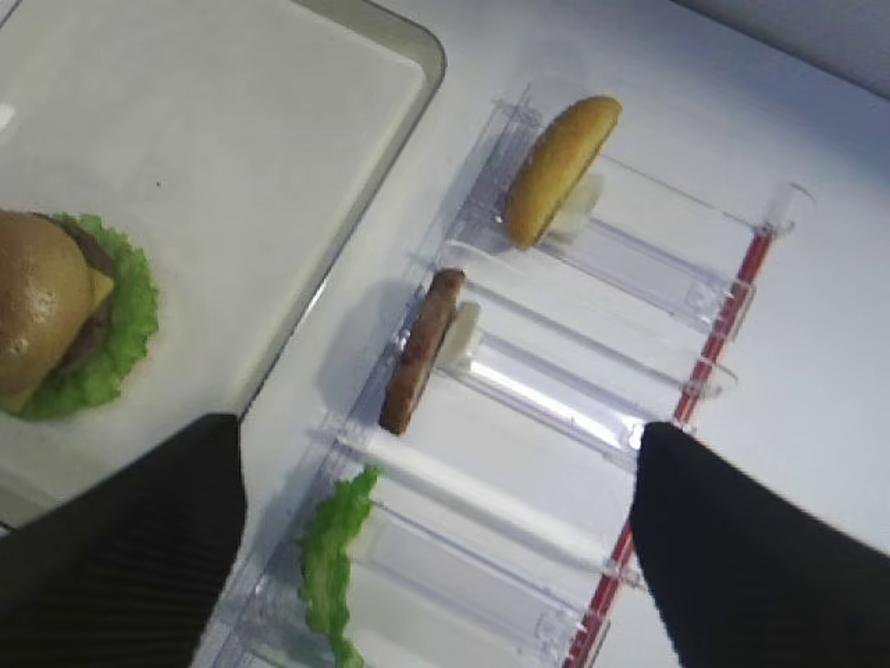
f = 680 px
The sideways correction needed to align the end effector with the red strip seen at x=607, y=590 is 9.0cm right.
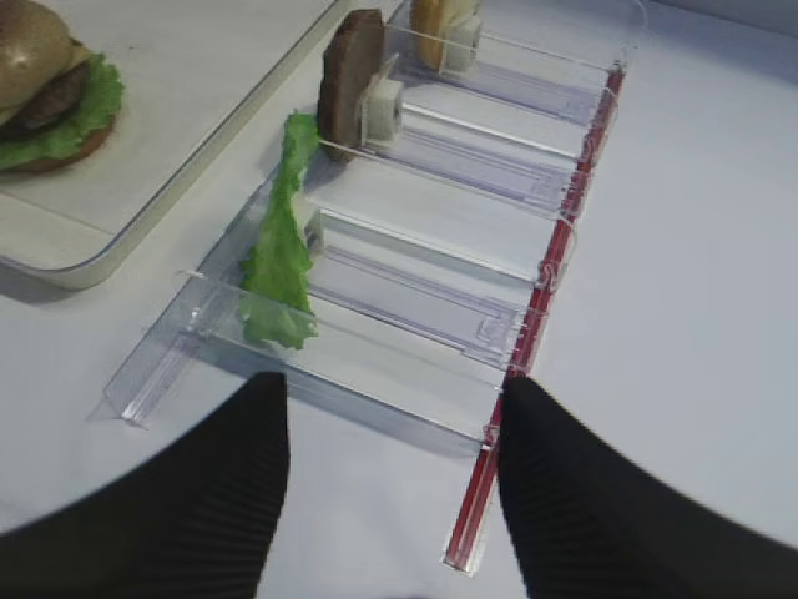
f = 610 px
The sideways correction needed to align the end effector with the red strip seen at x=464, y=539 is 2.8cm right.
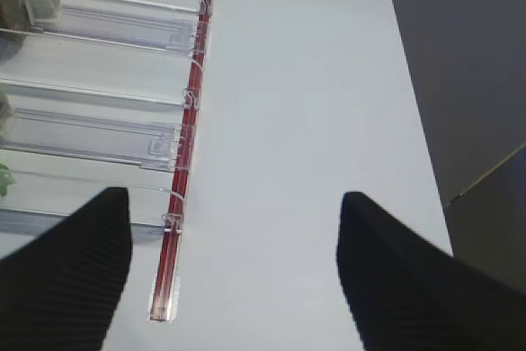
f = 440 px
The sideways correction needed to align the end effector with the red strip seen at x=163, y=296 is 4.7cm left.
